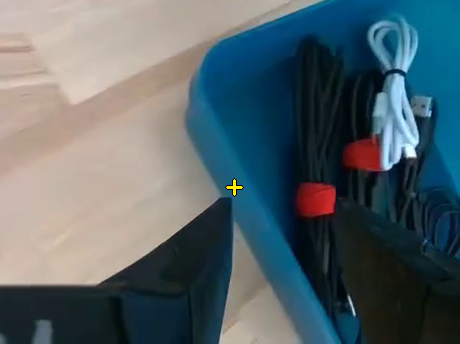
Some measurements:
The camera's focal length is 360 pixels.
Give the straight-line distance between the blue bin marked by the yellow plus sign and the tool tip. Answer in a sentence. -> Distance from the claw tips to the blue bin marked by the yellow plus sign is estimated at 6.4cm.
